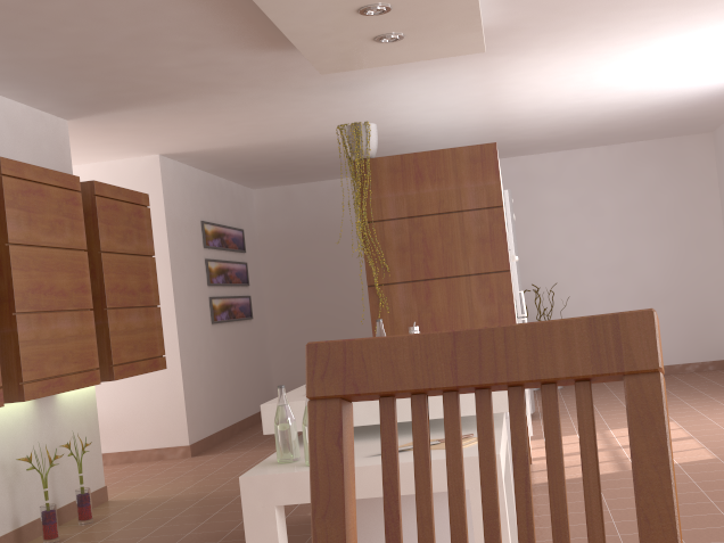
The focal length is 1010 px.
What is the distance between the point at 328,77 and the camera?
623 cm

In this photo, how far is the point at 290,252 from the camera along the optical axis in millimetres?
11243

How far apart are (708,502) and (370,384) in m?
4.14

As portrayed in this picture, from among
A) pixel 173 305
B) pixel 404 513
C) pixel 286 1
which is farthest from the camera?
pixel 173 305

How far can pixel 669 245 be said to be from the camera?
10623mm

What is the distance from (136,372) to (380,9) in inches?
119

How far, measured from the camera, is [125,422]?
8.37 metres

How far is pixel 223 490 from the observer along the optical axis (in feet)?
21.4

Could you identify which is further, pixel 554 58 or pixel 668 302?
pixel 668 302

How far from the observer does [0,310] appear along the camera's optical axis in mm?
4965

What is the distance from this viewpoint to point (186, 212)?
29.1ft

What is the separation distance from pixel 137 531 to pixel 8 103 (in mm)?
2554

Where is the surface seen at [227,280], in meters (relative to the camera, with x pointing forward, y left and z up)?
(9.87, 1.31, -0.09)

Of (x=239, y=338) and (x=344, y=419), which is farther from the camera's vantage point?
(x=239, y=338)

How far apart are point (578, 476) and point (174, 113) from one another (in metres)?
3.51

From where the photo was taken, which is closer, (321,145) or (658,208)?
(321,145)

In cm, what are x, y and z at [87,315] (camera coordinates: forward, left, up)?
(575, 155, -25)

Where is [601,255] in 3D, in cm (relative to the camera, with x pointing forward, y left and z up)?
(1073, -256, 17)

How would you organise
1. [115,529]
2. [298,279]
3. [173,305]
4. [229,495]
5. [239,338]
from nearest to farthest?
[115,529], [229,495], [173,305], [239,338], [298,279]

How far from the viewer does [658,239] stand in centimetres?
1064

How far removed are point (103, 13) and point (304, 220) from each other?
6.75 meters

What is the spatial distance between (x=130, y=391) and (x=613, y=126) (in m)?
4.99

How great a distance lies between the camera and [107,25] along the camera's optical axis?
185 inches
